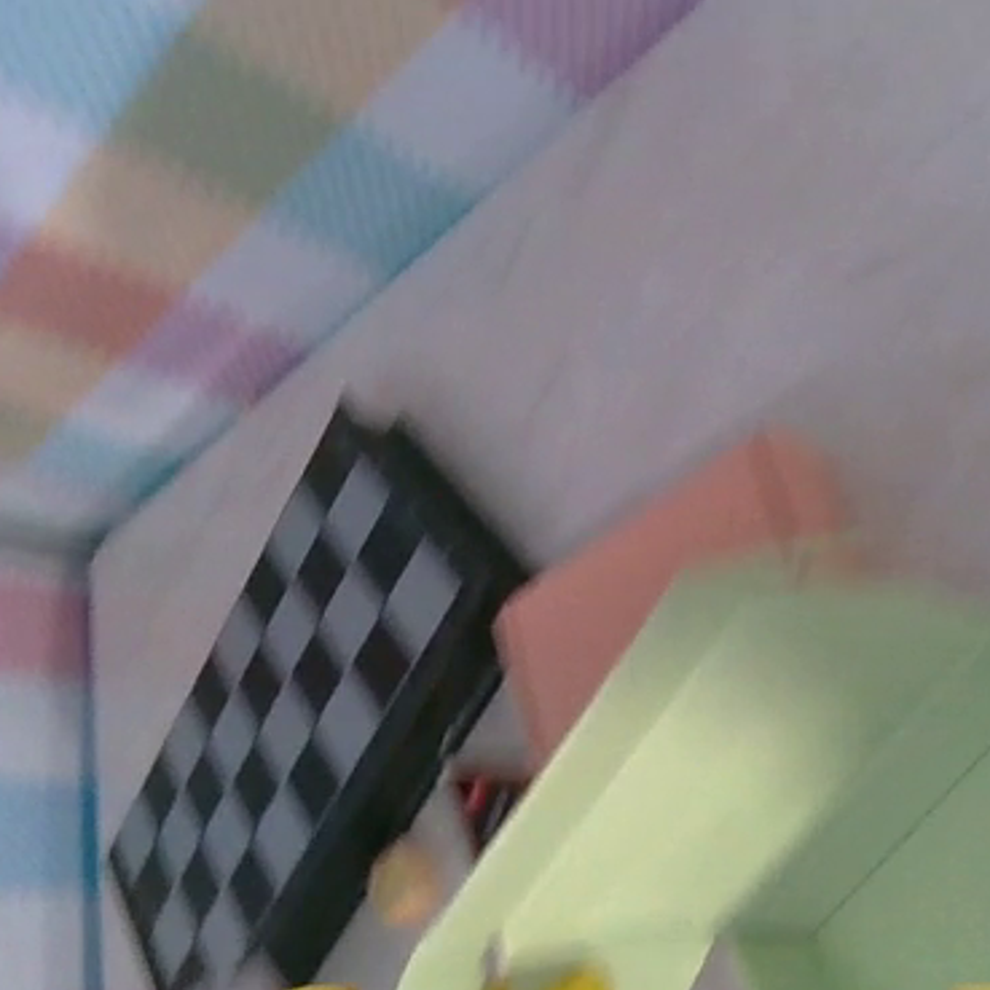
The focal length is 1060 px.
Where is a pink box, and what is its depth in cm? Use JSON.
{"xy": [763, 497], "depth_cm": 38.7}
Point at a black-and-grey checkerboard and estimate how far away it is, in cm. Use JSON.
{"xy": [352, 666], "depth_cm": 54.1}
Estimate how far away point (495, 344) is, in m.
0.567
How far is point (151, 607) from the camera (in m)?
0.790
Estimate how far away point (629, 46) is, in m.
0.528
